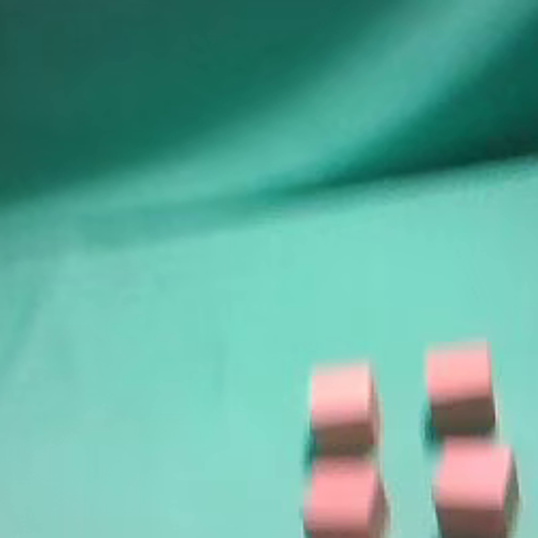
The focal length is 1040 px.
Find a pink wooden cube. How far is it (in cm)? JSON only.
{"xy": [455, 368], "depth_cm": 49.9}
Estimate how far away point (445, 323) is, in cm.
57.8
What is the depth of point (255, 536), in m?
0.467
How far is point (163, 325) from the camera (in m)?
0.634
